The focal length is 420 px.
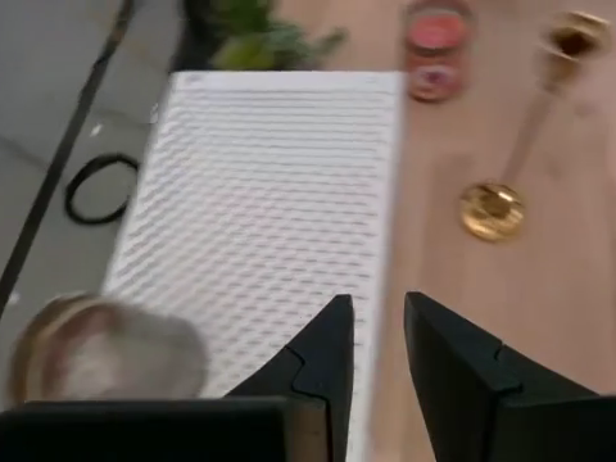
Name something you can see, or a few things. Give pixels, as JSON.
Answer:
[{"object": "grey glass cup", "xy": [102, 349]}]

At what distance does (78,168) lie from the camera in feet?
5.299

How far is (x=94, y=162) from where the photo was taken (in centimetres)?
161.3

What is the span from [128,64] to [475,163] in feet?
5.605

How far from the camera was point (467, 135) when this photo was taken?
46.0 centimetres

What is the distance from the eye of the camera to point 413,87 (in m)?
0.475

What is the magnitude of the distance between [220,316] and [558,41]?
272 millimetres

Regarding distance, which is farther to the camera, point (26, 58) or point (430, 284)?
point (26, 58)

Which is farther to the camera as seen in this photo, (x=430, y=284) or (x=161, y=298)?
(x=430, y=284)

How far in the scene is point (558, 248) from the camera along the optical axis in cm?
39.4

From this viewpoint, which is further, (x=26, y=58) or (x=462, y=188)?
(x=26, y=58)

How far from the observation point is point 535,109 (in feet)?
1.485

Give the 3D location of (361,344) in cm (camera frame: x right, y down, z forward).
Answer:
(3.6, 7.5, 27.3)

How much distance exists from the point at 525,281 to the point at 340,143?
22.8 centimetres

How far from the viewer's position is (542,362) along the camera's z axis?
1.189 feet

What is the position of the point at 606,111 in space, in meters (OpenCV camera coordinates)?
(0.329, -0.132, 0.433)

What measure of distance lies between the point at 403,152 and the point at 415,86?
0.077m

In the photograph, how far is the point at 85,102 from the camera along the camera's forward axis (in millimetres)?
1735
